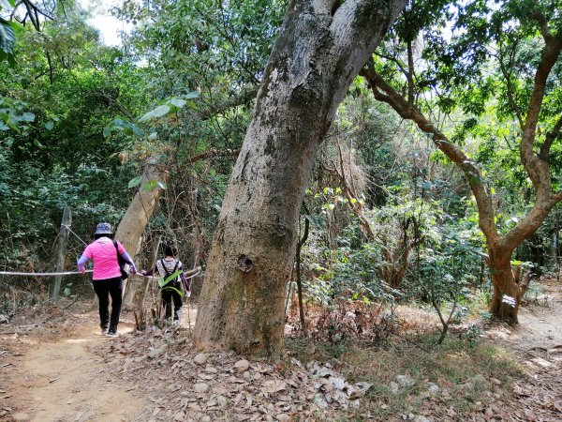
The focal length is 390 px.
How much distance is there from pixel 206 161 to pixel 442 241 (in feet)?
20.7

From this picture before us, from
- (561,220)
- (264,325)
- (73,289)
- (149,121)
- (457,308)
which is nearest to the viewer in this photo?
(264,325)

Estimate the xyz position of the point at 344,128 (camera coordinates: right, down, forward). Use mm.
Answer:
(1559, -2045, 9555)

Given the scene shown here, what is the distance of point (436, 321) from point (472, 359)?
8.46ft

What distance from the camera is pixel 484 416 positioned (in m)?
3.95

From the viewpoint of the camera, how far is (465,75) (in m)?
8.21

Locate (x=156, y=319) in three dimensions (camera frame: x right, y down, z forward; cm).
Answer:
(-166, 144, 517)

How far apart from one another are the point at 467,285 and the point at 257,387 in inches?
419

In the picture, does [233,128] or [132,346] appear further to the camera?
[233,128]

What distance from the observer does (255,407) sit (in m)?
2.96

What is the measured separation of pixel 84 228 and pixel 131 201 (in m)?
1.38

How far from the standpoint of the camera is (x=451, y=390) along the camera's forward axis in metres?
4.34

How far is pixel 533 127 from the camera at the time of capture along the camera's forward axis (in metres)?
7.71

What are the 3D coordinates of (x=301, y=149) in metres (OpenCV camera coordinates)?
(0.19, -0.57, 3.59)

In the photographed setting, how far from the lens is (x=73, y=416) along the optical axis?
2904mm

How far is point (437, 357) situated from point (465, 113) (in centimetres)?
608

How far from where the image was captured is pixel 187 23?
5.98 m

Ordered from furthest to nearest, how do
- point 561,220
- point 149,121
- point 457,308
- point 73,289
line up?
point 561,220, point 73,289, point 457,308, point 149,121

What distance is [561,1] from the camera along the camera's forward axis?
700 cm

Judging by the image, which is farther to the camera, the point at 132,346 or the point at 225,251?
the point at 132,346

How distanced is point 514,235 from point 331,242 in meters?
3.68

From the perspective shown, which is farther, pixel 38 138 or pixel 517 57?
pixel 38 138

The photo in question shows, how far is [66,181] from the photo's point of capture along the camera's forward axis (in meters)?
9.61
